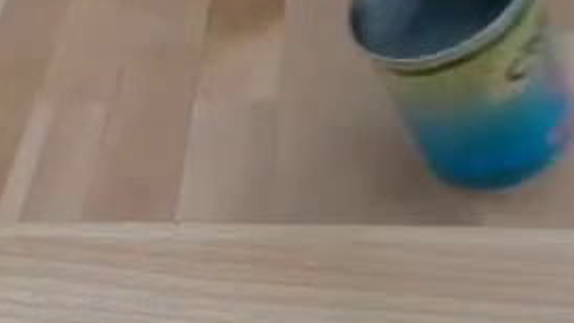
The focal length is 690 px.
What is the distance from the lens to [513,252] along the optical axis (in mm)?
269

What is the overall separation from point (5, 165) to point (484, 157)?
0.238 meters

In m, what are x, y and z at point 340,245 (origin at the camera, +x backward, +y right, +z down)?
(-0.269, 0.019, 0.033)

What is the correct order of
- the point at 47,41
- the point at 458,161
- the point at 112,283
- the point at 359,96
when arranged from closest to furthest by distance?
1. the point at 112,283
2. the point at 458,161
3. the point at 359,96
4. the point at 47,41

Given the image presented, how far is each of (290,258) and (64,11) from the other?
0.270 meters

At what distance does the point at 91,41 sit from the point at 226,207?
0.161 meters

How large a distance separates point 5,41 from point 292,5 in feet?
0.601

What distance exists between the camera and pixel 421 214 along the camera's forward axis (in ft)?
1.103

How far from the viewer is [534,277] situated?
0.860 ft

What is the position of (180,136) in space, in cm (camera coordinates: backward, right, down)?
(-37.0, -5.8, -1.4)

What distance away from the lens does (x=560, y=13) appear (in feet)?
1.439

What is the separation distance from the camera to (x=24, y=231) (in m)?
0.270

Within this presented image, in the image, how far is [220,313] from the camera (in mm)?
247

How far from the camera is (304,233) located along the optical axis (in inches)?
10.73

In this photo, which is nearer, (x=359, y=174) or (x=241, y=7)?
(x=359, y=174)

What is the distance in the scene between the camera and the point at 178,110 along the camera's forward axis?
383mm

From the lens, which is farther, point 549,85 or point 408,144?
point 408,144

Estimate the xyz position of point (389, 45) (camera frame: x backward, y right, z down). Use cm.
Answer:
(-27.9, 3.7, -4.3)

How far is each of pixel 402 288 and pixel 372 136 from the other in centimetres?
12.8

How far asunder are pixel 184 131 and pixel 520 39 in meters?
0.171

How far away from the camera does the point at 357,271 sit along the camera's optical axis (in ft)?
0.857

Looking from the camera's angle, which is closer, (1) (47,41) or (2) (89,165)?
(2) (89,165)

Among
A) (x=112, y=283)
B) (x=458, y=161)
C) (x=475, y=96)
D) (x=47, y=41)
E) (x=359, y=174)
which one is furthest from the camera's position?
(x=47, y=41)
